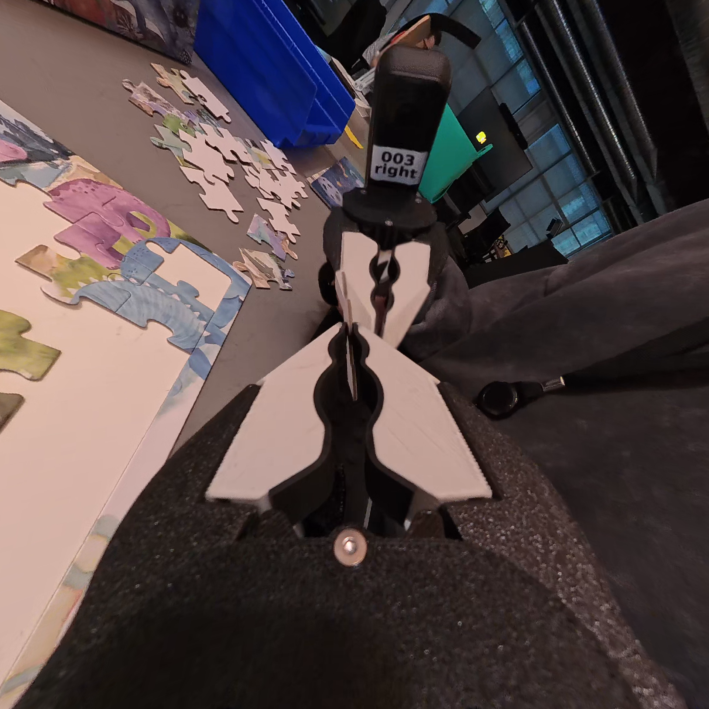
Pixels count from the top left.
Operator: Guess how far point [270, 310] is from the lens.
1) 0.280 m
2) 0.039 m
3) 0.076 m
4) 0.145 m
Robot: 1)
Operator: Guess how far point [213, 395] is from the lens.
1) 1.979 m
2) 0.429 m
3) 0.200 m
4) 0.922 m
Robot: 3)
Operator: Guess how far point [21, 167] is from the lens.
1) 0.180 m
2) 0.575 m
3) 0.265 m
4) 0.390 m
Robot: 1)
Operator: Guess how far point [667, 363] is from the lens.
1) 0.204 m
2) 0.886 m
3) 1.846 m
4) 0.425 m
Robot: 1)
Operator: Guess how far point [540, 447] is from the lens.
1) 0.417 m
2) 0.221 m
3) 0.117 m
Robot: 2)
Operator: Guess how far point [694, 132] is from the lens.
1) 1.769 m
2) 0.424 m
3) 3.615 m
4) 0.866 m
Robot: 3)
